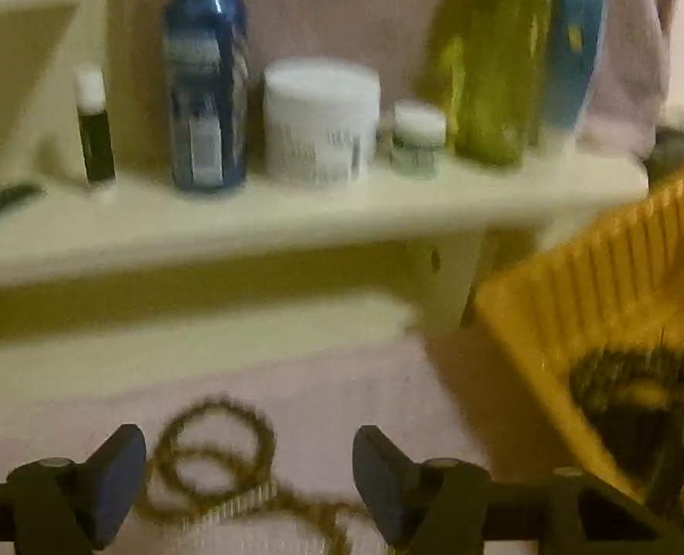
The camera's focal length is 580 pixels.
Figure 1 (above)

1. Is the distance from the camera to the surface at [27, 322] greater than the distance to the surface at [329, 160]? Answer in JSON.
{"result": true}
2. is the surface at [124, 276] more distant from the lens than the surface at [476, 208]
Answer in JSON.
{"result": true}
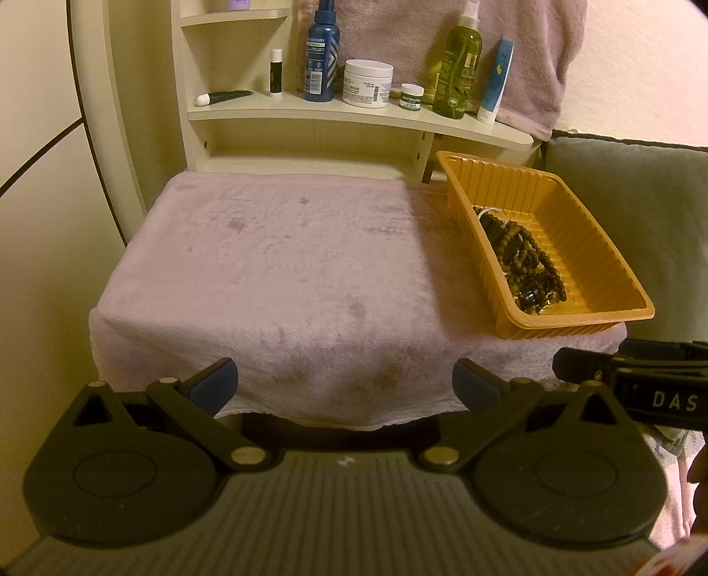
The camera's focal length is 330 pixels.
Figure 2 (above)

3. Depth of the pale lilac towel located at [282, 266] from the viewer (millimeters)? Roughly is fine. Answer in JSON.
{"result_mm": 311}
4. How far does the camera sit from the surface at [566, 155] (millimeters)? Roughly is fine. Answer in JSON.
{"result_mm": 416}
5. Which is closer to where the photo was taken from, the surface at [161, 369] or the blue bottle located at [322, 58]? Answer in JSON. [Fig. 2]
{"result": "surface at [161, 369]"}
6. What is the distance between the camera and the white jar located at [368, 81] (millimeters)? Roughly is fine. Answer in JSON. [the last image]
{"result_mm": 356}
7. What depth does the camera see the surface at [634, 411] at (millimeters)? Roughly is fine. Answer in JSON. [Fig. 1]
{"result_mm": 287}
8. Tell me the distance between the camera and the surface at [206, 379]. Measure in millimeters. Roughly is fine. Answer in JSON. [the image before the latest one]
{"result_mm": 316}
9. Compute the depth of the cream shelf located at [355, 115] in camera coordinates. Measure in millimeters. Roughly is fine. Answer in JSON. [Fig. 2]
{"result_mm": 372}
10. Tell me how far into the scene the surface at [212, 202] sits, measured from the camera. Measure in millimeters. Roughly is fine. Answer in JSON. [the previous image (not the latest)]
{"result_mm": 292}
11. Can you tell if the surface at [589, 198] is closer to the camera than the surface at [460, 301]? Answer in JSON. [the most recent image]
{"result": false}
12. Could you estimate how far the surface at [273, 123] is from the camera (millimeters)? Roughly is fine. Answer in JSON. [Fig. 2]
{"result_mm": 463}
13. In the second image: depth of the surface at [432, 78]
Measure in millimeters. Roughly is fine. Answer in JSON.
{"result_mm": 398}
